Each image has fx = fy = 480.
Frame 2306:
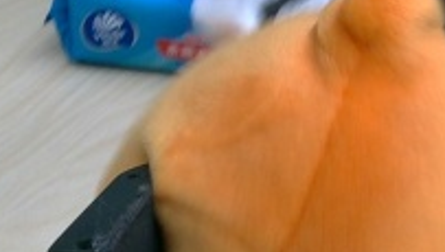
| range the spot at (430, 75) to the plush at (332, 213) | 0.028m. |
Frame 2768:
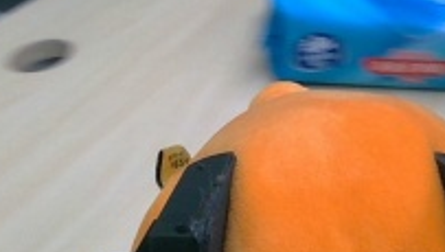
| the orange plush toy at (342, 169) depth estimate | 0.086m. |
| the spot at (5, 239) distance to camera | 0.275m. |
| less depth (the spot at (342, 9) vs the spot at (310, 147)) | The spot at (310, 147). |
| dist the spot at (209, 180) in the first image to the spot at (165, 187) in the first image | 0.008m. |
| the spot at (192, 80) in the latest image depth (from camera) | 0.365m. |
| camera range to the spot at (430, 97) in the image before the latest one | 0.073m. |
